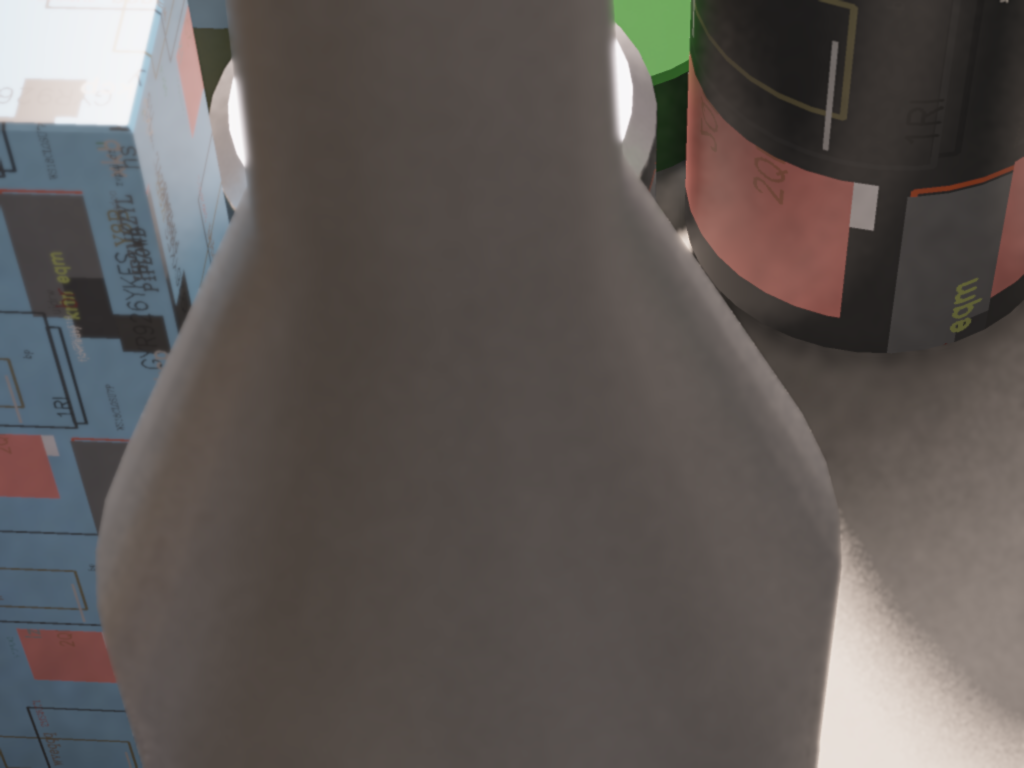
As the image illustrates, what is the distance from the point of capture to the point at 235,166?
38.7cm

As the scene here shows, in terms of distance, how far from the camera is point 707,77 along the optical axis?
1.525 ft

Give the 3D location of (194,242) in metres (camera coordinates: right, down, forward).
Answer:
(-0.046, -0.021, 0.350)

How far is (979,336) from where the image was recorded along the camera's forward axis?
1.642 ft

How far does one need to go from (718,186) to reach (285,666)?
279mm

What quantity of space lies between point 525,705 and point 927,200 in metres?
0.261

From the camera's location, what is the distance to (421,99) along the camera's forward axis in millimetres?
178

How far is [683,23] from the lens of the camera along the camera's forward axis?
51.9 cm

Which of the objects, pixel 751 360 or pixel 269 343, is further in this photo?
pixel 751 360

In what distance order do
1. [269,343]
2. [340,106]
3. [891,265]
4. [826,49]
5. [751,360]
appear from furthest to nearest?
1. [891,265]
2. [826,49]
3. [751,360]
4. [269,343]
5. [340,106]

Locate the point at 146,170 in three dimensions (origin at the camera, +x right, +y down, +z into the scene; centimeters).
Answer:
(-4.8, -2.8, 31.8)

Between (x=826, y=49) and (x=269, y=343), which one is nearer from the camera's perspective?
(x=269, y=343)

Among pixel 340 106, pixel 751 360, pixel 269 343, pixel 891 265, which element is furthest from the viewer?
pixel 891 265

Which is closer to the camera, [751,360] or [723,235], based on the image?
[751,360]

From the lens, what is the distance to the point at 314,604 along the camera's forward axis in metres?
0.212

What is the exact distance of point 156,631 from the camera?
0.750 feet

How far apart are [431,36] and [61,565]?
233 millimetres

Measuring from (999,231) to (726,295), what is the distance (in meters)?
0.060

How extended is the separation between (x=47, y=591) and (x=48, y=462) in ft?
0.119

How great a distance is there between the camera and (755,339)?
50.2cm

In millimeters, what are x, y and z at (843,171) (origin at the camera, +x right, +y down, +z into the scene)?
(62, -40, 452)

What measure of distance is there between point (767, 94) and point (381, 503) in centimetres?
25.8

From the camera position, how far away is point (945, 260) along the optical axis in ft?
1.544
